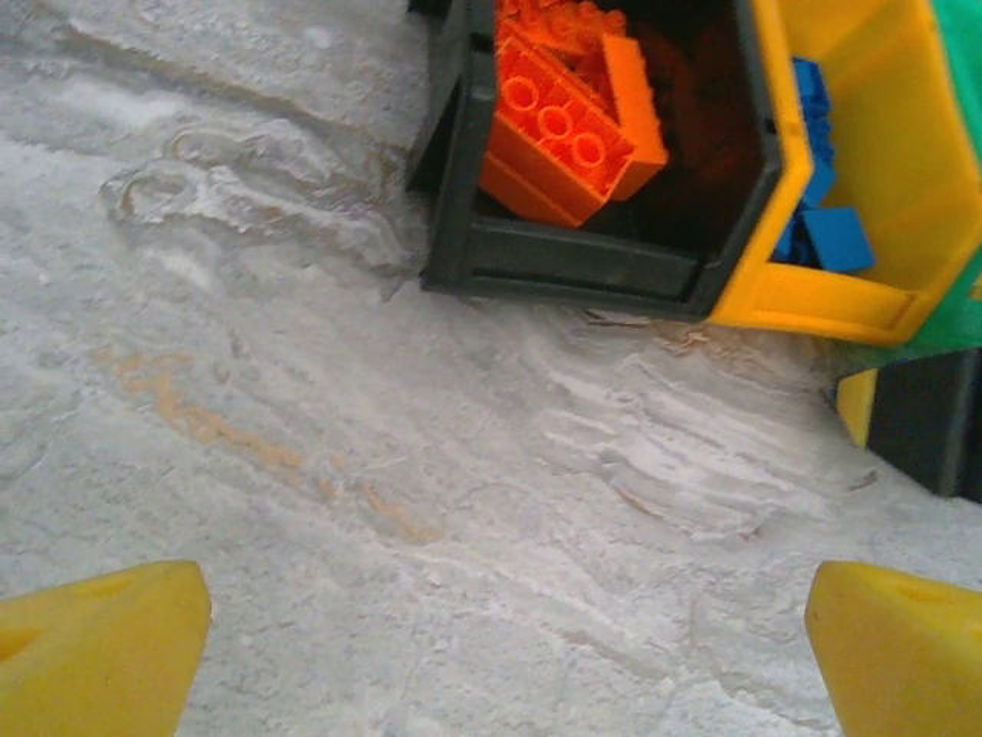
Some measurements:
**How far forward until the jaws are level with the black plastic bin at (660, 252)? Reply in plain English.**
In the gripper's forward direction, the gap from the tips to the black plastic bin at (660, 252) measures 6.1 inches.

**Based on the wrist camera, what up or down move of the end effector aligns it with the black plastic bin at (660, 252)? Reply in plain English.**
In the eye-in-hand camera, the up/down gap between the gripper's aim and the black plastic bin at (660, 252) is 0.6 inches up.

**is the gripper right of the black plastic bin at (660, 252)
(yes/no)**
No

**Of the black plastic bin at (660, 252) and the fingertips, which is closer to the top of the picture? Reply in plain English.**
The black plastic bin at (660, 252) is nearer the top of the picture than the fingertips.

